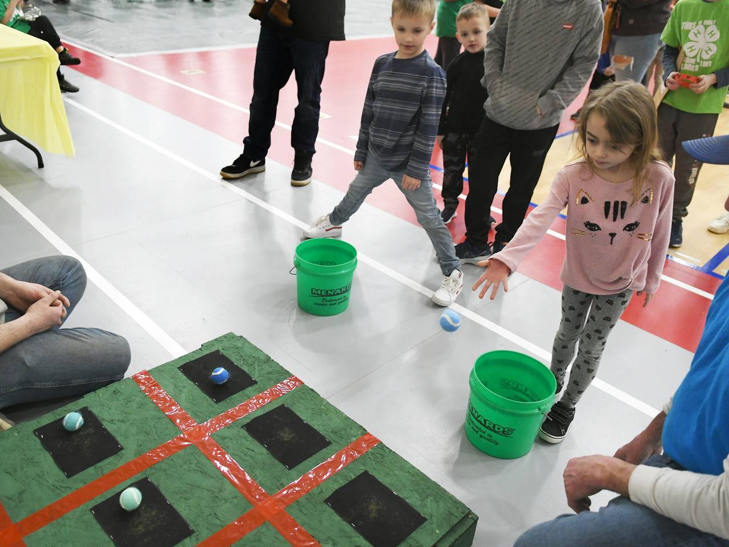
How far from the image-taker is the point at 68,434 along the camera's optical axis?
6.96 ft

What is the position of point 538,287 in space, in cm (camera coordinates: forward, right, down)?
(370, 110, 9)

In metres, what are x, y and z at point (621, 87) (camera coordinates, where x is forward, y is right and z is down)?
(2.05, 0.90, -0.65)

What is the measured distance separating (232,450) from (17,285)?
3.91ft

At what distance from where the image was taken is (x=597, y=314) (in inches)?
94.8

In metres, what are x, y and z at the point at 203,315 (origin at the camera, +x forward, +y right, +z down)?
(3.17, -0.88, 0.23)

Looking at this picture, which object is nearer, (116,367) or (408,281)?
(116,367)

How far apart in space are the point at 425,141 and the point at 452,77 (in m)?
0.99

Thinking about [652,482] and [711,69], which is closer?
[652,482]

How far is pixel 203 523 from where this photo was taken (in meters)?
1.88

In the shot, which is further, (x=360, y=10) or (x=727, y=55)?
(x=360, y=10)

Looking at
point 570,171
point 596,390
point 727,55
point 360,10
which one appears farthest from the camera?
point 360,10

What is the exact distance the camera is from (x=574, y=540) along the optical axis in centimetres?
151

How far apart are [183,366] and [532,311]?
6.65ft

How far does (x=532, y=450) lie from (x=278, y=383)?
114 centimetres

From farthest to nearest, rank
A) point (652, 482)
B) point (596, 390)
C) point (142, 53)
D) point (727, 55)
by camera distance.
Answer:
point (142, 53), point (727, 55), point (596, 390), point (652, 482)

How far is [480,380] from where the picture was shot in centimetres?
249

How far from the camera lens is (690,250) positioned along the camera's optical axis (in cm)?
429

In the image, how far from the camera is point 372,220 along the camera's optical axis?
14.3 feet

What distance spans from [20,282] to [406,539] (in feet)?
6.21

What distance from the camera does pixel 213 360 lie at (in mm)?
2525

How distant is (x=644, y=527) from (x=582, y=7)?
2.66m

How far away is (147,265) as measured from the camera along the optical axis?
3.55m
